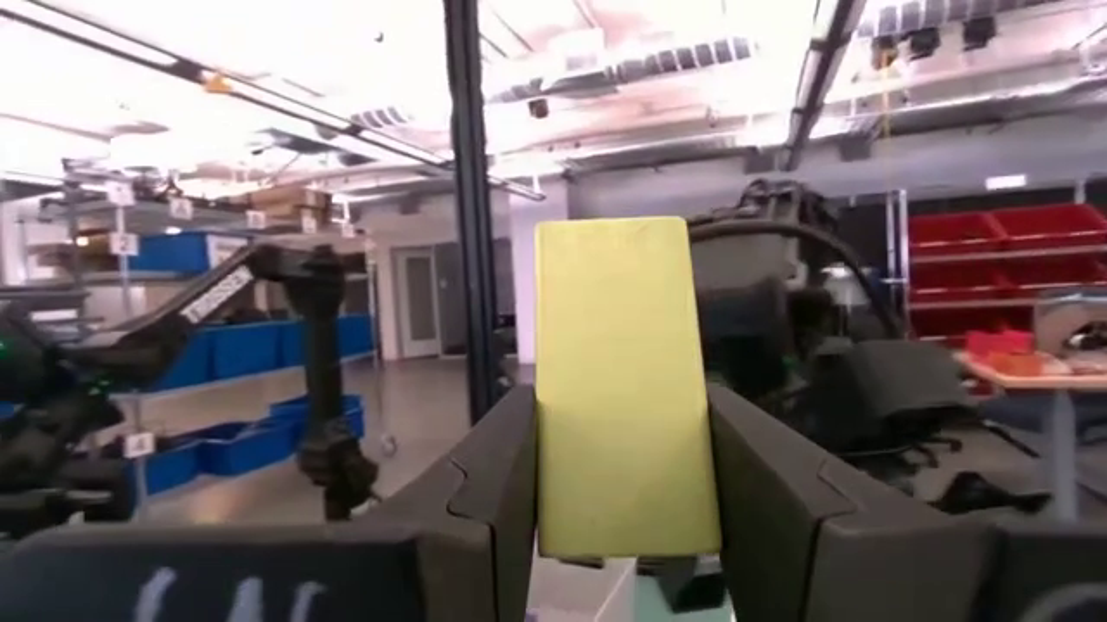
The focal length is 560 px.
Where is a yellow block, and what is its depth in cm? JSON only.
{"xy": [628, 507], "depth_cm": 8.9}
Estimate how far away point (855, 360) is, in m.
0.237
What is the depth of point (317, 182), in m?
4.597
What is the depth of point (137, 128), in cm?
403.4
